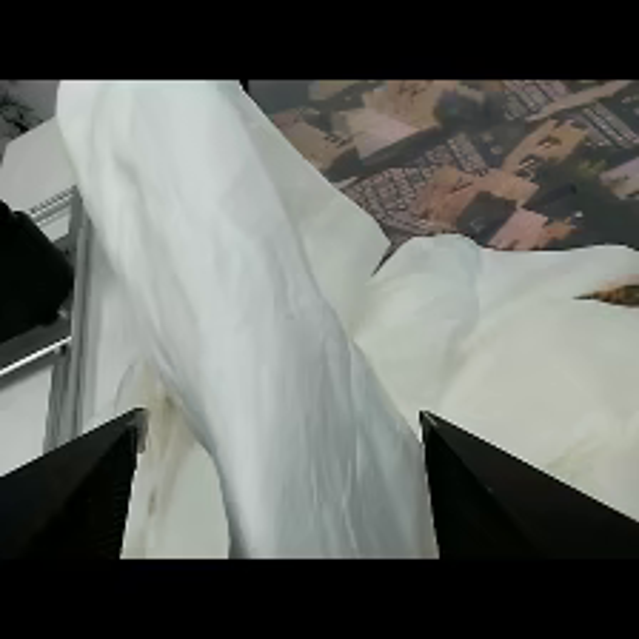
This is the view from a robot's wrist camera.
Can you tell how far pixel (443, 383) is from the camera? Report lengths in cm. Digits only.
40.1
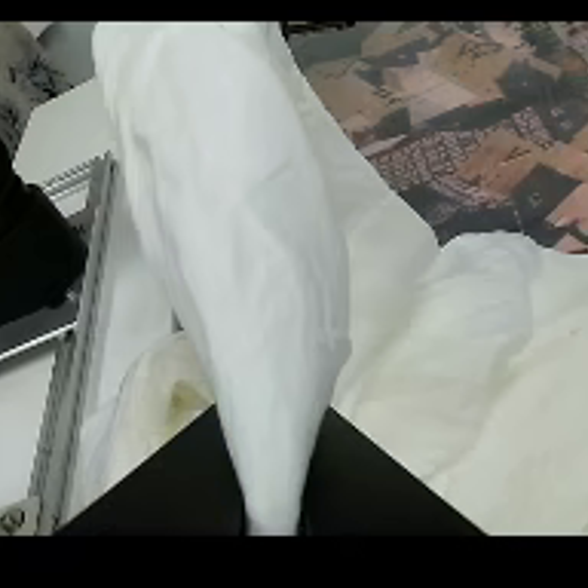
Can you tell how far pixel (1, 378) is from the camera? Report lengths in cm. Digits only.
61.0
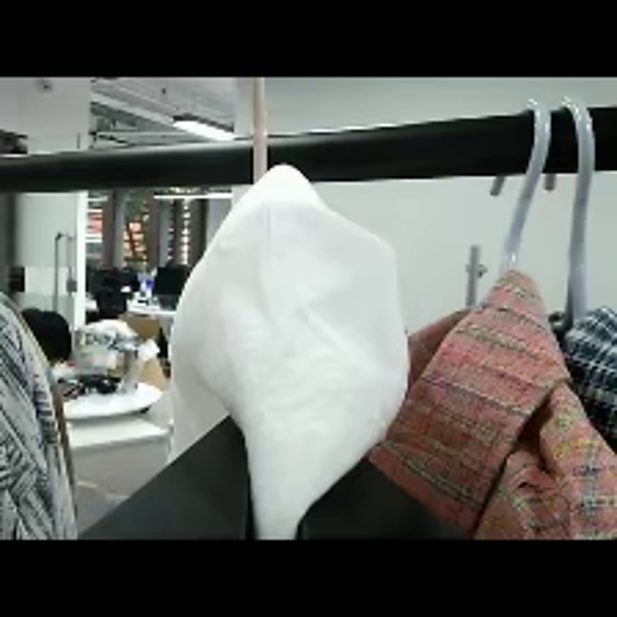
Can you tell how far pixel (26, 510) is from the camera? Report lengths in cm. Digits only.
69.3
